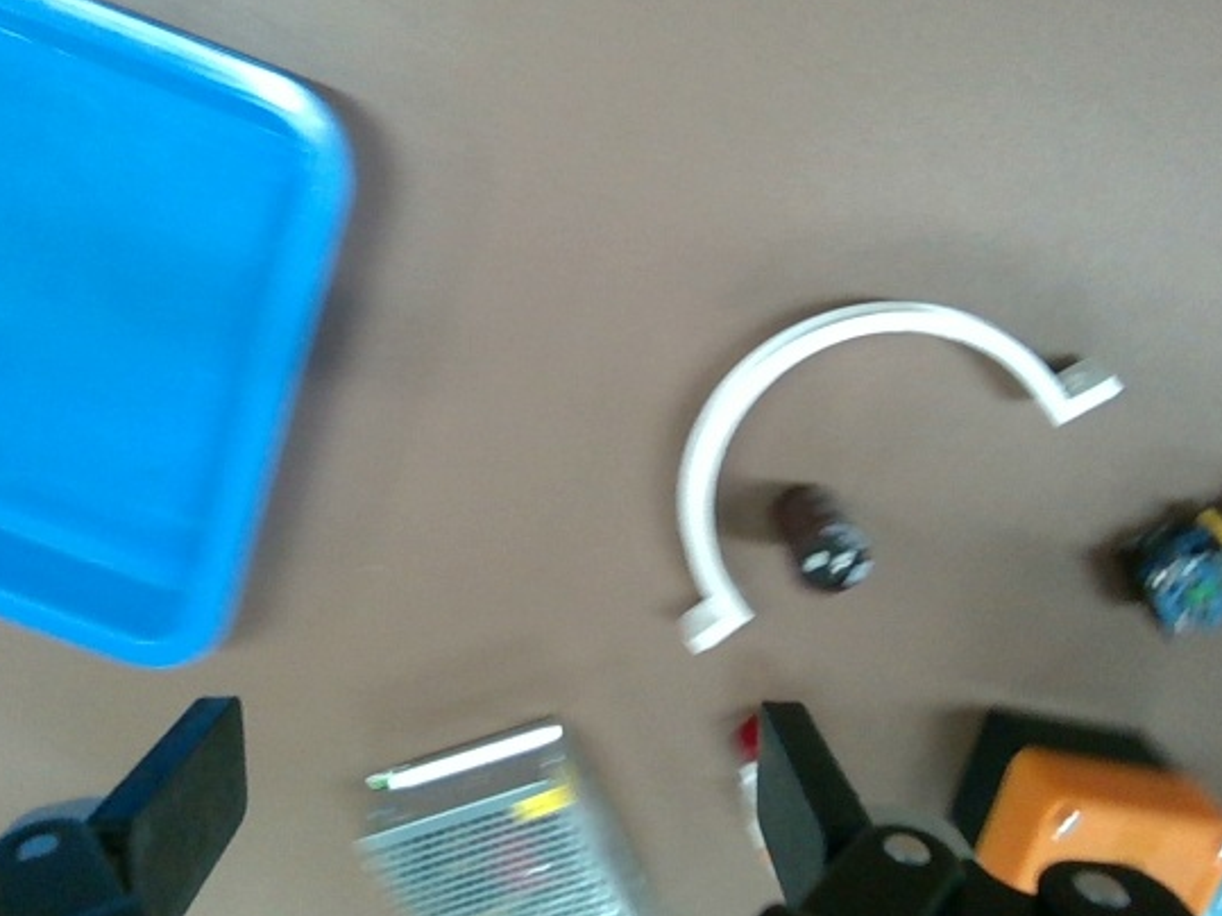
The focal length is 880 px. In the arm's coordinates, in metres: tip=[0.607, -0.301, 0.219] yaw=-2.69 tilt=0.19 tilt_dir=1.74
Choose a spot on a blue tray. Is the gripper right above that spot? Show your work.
Blue tray: pixel (87, 205)
Spot straight below the gripper: (557, 426)
Error right in the picture ≈ -0.192 m
Error up in the picture ≈ 0.097 m
Picture right, in the arm's axes = (cos(yaw), sin(yaw)) = (cos(-2.69), sin(-2.69)) = (-0.900, -0.436)
Picture up, in the arm's axes = (-sin(yaw), cos(yaw)) = (0.436, -0.900)
Move = error right × picture right + error up × picture up = -0.192 × (-0.900, -0.436) + 0.097 × (0.436, -0.900) = (0.215, -0.004) m
Target = tip + move = (0.607, -0.301) + (0.215, -0.004) = (0.822, -0.305) m
Length of the move = √(0.215² + (-0.004)²) = 0.215 m
Lined up (within 0.02 m)? 0.215 ≥ 0.02, so no
